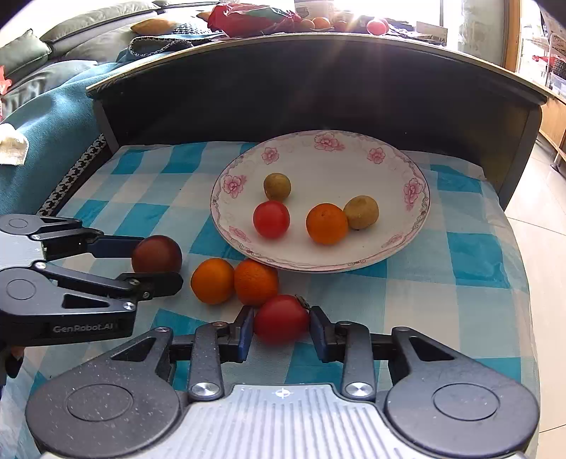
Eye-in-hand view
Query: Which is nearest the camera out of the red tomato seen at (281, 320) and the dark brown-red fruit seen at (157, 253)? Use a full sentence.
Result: Of the red tomato seen at (281, 320) and the dark brown-red fruit seen at (157, 253), nearest the camera position is the red tomato.
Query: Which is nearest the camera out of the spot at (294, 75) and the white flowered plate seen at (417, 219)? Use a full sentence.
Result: Of the spot at (294, 75) and the white flowered plate seen at (417, 219), nearest the camera position is the white flowered plate seen at (417, 219).
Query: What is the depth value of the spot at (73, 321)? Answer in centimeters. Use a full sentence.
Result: The spot at (73, 321) sits 8.8 centimeters from the camera.
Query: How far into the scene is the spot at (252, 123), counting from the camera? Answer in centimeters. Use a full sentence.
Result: Looking through the camera, the spot at (252, 123) is about 28.4 centimeters away.
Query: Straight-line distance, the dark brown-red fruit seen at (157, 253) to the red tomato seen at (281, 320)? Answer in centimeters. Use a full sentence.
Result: The real-world distance between the dark brown-red fruit seen at (157, 253) and the red tomato seen at (281, 320) is approximately 10.3 centimeters.
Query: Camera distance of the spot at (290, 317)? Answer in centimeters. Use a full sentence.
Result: From the lens, the spot at (290, 317) is about 14.2 centimeters away.
